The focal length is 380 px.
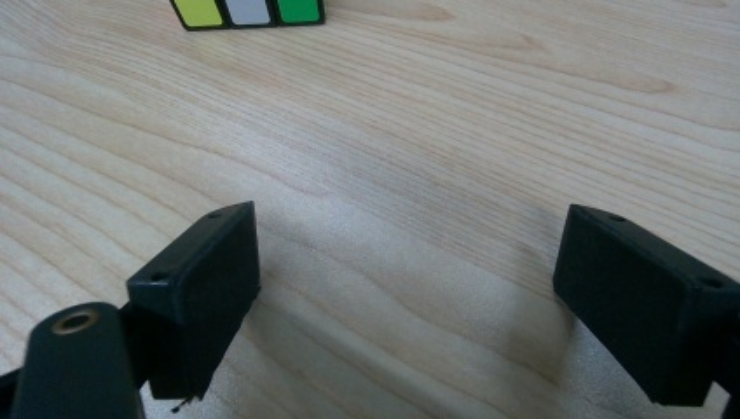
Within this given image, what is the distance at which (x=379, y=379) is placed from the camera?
0.089 meters

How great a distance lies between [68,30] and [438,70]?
146 mm

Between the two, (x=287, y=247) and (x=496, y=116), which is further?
(x=496, y=116)

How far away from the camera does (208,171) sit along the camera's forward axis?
4.61 inches

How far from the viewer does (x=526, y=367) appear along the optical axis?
0.297 feet

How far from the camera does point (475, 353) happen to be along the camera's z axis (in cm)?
9.2

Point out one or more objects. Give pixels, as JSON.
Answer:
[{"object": "colour cube", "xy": [248, 11]}]

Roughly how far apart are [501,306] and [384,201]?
0.043 meters

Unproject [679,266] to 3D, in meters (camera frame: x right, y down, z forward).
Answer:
(0.052, 0.009, 0.062)

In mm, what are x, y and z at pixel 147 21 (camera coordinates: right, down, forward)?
(-89, -76, 151)

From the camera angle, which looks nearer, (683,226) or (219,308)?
(219,308)

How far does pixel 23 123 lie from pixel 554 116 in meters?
0.179

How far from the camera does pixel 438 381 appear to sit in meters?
0.089

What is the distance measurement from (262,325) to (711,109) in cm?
16.0

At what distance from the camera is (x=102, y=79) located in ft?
0.446

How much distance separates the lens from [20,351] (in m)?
0.087

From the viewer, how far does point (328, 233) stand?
10.7 cm
